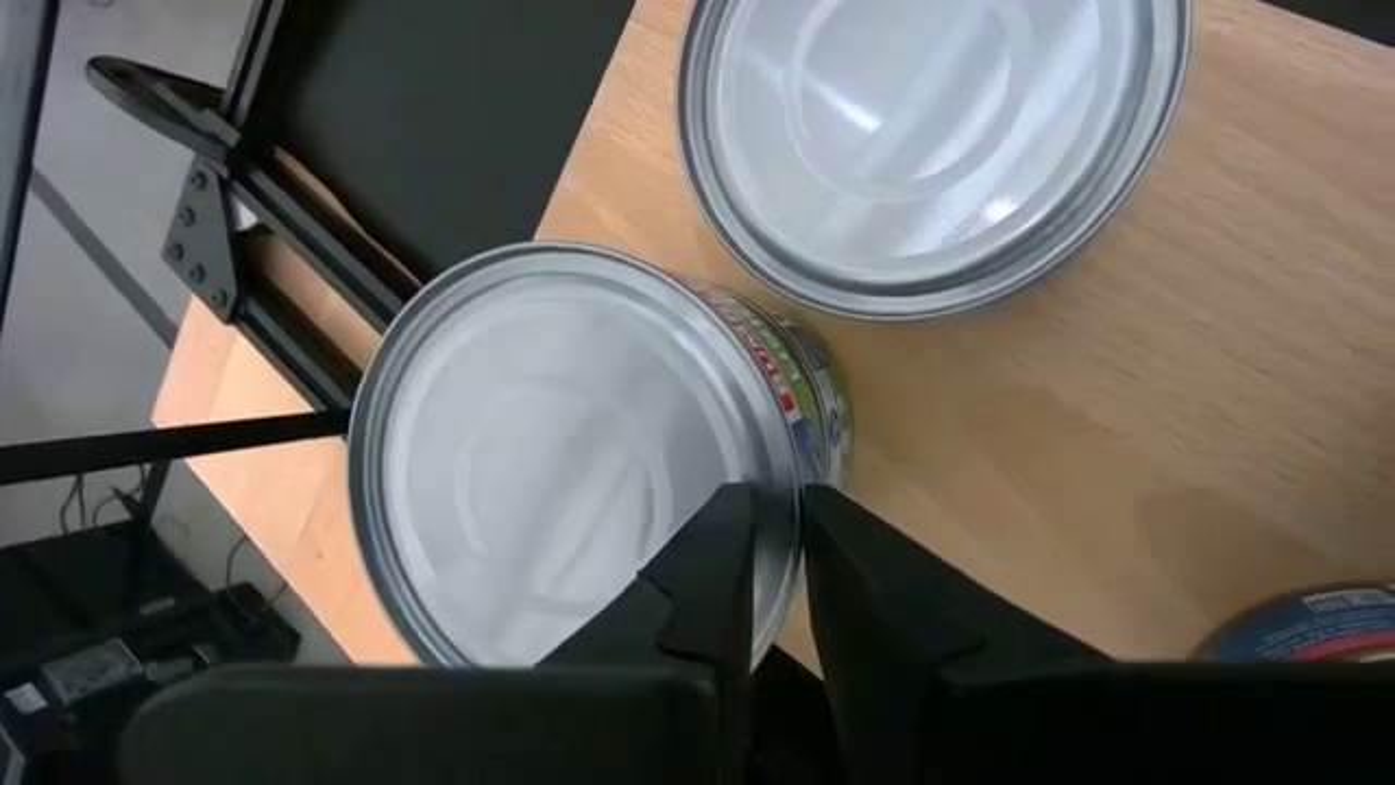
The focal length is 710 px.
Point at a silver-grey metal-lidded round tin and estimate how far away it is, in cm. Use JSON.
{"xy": [923, 134], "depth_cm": 12.2}
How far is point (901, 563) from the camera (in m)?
0.076
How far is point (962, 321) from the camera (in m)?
0.185
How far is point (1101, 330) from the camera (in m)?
0.172
